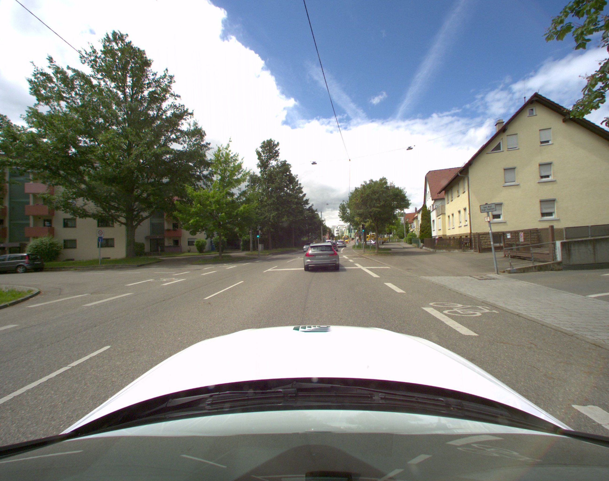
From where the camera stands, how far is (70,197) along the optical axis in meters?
25.6

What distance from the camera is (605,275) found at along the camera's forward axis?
27.5ft

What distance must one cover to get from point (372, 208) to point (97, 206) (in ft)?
95.7

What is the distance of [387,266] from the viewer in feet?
42.2

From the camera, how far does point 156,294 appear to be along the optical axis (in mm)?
7807

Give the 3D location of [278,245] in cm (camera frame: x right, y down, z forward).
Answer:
(-647, 131, 4917)

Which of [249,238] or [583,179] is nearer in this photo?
[583,179]

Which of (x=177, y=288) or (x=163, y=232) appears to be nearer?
(x=177, y=288)

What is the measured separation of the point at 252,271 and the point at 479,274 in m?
11.0

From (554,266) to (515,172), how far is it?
13394 millimetres

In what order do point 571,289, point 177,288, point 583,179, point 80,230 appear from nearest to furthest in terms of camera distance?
point 571,289
point 177,288
point 583,179
point 80,230

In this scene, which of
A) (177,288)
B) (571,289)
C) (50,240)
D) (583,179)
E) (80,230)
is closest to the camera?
(571,289)

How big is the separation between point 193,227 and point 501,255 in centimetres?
2485

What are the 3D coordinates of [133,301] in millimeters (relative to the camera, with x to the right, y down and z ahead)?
(-5296, 1847, 6868)

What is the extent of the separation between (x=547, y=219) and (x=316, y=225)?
4178 centimetres

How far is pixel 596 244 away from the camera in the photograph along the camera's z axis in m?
10.5

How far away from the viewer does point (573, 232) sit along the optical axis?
1034cm

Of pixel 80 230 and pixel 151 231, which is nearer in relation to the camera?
pixel 80 230

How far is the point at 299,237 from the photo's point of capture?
60027 millimetres

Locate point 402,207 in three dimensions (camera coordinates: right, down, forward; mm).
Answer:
(8516, -2805, 20657)

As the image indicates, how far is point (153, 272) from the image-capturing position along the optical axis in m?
14.5

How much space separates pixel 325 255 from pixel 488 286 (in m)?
6.32

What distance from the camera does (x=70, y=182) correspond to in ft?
67.8
